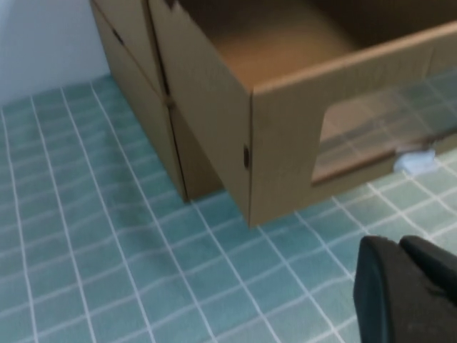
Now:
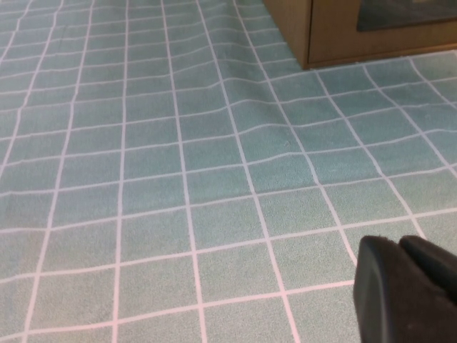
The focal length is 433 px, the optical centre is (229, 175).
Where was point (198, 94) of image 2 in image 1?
[95, 252]
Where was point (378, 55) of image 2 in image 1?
hidden
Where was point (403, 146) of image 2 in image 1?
[273, 278]
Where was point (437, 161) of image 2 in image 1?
[299, 290]
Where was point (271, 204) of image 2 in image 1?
out of view
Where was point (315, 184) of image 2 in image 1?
[210, 337]
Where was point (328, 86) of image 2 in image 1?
[208, 220]
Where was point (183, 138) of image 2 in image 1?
[89, 308]
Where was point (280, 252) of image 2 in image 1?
out of view
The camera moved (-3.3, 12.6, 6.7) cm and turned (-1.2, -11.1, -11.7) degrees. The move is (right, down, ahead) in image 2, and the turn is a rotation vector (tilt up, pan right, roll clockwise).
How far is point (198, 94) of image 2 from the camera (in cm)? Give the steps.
Match in image 1: (95, 252)
Lens distortion: small
Corrected for the turn = (95, 252) rotated by (1.2, 11.1, 11.7) degrees = (171, 221)
Disparity in y = 221 − 94 = 127 px
Pixels from centre = 221 − 175 = 46 px
Depth = (focal length × move down − pixels from centre × move ahead) / disparity = (433 × 12.6 − 46 × 6.7) / 127 = (5455.8 − 308.2) / 127 = 5147.6 / 127 = 40.5 cm
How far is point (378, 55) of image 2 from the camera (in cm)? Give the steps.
Match in image 1: hidden, so can't triangulate
Depth ≈ 43.1 cm
